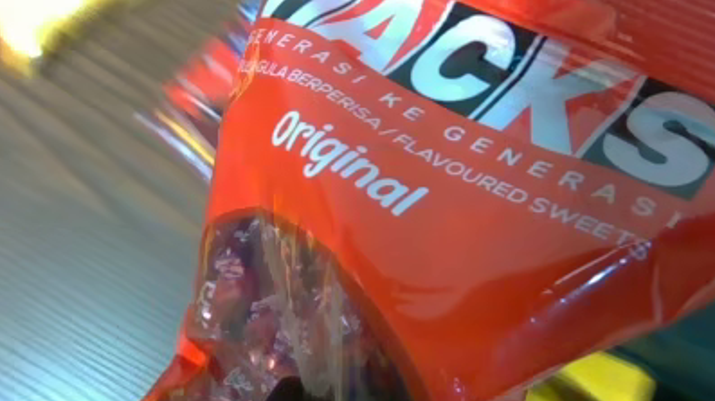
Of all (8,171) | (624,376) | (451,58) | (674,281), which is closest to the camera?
(674,281)

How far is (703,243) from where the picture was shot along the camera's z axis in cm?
8.0

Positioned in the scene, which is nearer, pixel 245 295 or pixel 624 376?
pixel 245 295

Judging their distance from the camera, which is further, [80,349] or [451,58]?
[80,349]

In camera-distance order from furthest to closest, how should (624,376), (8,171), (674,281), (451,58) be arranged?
(8,171)
(624,376)
(451,58)
(674,281)

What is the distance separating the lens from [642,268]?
80 mm

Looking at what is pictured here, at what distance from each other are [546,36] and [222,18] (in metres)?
0.227

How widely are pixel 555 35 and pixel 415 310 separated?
53 millimetres

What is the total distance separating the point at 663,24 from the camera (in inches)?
3.71

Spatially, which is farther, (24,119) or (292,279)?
(24,119)

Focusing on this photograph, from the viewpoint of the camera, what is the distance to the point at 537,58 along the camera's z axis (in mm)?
97

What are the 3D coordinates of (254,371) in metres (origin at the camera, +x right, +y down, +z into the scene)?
(-0.017, 0.028, 0.095)

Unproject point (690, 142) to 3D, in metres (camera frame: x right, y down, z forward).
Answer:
(0.049, -0.009, 0.085)

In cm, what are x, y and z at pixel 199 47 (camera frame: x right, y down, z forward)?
(-7.8, -7.6, 29.0)

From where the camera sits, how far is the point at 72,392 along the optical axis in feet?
0.878

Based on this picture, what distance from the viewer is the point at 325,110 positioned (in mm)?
104

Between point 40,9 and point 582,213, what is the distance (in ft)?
0.956

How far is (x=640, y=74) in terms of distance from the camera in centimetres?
9.2

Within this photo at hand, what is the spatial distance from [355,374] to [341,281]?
0.014m

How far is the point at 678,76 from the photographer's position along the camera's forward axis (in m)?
0.091

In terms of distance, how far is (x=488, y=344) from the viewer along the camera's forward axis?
80mm

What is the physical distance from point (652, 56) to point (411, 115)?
4.0 cm

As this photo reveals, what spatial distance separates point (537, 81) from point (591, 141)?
0.55 inches
